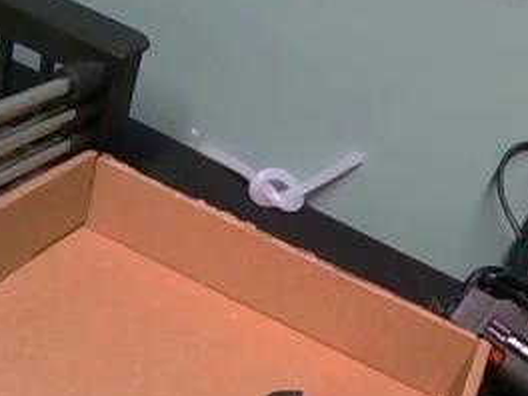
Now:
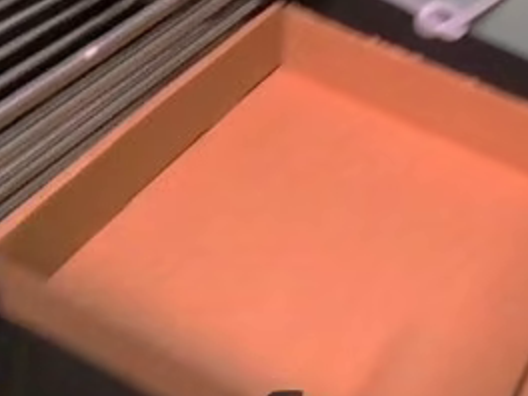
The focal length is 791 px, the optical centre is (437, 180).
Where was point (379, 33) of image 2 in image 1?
[205, 197]
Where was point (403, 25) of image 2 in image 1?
[235, 189]
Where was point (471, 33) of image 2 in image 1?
[310, 205]
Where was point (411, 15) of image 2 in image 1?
[245, 179]
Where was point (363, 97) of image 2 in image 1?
[181, 266]
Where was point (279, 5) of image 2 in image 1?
[90, 154]
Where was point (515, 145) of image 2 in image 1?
[356, 330]
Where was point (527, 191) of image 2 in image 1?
[367, 384]
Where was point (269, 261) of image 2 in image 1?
out of view
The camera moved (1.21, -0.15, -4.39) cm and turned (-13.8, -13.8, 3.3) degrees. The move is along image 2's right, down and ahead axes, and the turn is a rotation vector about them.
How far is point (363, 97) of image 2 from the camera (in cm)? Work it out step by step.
In image 1: (181, 266)
Lens distortion: small
Without the rotation = (181, 266) rotated by (13.8, 13.8, -3.3) degrees = (380, 83)
Disparity in x = 380 - 363 = 17 px
Pixels from centre = 380 - 437 = -57 px
Depth = (focal length * move right - pixels from centre * move ahead) / disparity = (791 * 1.21 - (-57) * (-4.39)) / 17 = (957.11 - 250.23) / 17 = 706.88 / 17 = 41.6 cm
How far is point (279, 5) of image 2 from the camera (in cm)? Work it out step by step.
In image 1: (90, 154)
Lens distortion: small
Without the rotation = (90, 154) rotated by (13.8, 13.8, -3.3) degrees = (286, -19)
Disparity in y = -19 - 5 = -24 px
Pixels from centre = -19 - 180 = -199 px
Depth = (focal length * move down - pixels from centre * move ahead) / disparity = (791 * (-0.15) - (-199) * (-4.39)) / (-24) = (-118.65 - 873.61) / (-24) = -992.26 / (-24) = 41.3 cm
